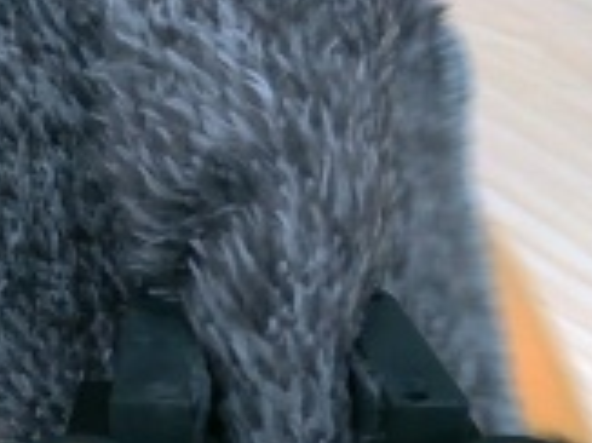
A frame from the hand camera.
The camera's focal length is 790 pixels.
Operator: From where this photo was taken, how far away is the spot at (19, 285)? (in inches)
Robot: 3.5 in
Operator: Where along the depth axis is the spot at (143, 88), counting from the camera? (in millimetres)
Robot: 87 mm
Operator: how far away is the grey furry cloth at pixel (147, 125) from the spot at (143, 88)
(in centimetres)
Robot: 0.4 cm
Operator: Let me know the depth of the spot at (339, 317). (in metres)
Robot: 0.083 m
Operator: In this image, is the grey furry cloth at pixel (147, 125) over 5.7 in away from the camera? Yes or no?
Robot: No
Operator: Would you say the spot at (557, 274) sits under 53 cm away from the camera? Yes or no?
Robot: Yes
